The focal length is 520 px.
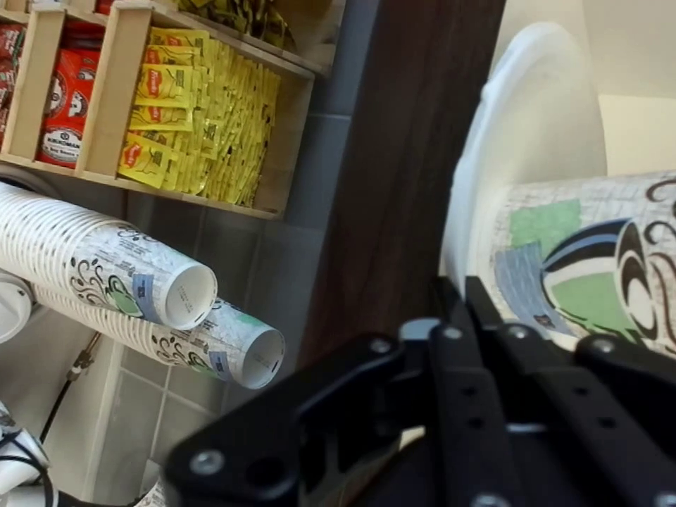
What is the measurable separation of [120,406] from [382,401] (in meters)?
0.746

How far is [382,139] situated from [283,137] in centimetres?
37.0

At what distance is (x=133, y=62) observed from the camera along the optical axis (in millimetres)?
471

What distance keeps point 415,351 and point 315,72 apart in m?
0.502

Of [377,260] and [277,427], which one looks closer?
[277,427]

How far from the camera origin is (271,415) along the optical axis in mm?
96

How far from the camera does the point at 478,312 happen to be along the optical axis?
13.9 centimetres

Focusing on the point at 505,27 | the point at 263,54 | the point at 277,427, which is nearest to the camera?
the point at 277,427

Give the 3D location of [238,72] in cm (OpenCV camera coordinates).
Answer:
(-9.9, -18.2, 52.2)

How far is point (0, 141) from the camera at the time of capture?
23.42 inches

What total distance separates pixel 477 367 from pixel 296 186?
0.541 m

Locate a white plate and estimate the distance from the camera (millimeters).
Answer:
(543, 106), 182 millimeters

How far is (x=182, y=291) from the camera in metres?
0.453

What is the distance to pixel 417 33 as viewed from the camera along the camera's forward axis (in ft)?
0.706

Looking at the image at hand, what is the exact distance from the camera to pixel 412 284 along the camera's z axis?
213mm

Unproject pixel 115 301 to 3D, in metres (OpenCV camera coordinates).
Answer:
(-0.193, 0.042, 0.458)

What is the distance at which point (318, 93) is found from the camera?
0.616 m
